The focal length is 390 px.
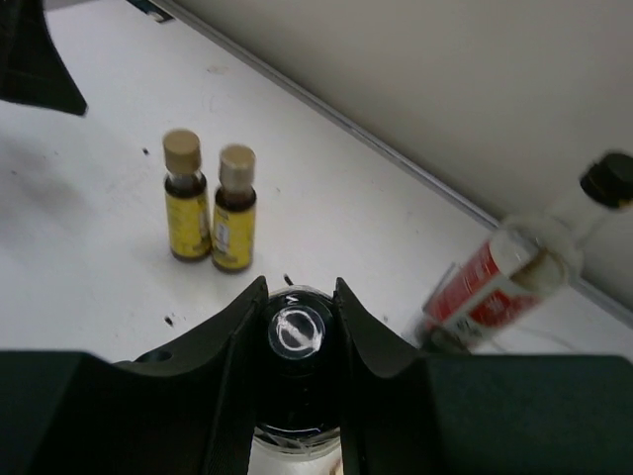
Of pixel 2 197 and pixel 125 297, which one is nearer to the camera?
pixel 125 297

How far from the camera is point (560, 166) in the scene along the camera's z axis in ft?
1.588

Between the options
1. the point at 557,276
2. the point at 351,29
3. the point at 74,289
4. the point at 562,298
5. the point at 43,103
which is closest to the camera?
the point at 557,276

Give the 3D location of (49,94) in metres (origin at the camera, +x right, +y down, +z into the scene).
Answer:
(-0.223, -0.124, 0.320)

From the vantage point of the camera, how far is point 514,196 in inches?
21.38

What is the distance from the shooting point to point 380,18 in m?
0.519

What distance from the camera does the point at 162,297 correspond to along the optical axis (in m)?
0.385

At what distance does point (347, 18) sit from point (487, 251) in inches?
16.54

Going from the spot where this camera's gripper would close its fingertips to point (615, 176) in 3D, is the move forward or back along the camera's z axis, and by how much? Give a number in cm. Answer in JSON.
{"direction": "forward", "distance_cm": 6.9}

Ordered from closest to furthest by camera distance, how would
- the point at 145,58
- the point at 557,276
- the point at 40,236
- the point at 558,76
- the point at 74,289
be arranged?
the point at 557,276 < the point at 74,289 < the point at 40,236 < the point at 558,76 < the point at 145,58

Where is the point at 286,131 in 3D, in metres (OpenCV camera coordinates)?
(-0.044, -0.164, 0.566)

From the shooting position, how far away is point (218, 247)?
38.2cm

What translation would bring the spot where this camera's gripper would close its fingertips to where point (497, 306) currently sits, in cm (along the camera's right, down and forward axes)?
(14.9, 3.3, 15.5)

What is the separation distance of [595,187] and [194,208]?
0.984 feet

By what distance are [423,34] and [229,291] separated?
40.4 cm

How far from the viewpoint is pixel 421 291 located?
451 mm

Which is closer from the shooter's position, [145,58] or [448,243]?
[448,243]

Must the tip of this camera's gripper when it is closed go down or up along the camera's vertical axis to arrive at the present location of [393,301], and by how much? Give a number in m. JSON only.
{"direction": "down", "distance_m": 0.049}

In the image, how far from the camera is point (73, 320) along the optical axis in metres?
0.355

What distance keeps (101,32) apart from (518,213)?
0.703 m

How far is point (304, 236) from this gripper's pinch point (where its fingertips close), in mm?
315

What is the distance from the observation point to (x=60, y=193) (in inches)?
16.89

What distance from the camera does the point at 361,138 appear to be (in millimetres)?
598

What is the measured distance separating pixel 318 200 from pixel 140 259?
223 mm

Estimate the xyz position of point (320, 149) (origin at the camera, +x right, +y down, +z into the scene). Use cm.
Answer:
(0.6, -13.4, 55.6)

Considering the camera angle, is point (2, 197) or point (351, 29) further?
point (351, 29)

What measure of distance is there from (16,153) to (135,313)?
0.259 meters
